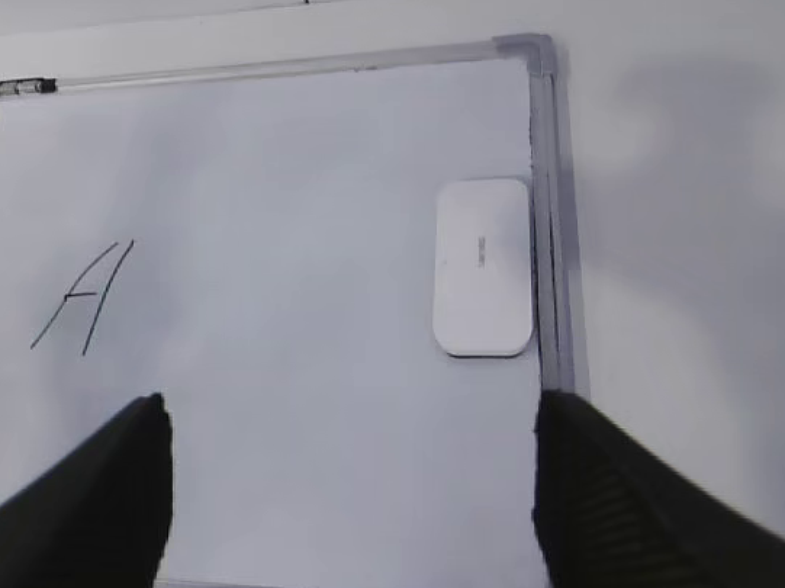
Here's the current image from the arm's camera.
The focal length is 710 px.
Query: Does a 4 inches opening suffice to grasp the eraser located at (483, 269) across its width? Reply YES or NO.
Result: YES
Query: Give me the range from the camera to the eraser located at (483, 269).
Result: ~46.4 centimeters
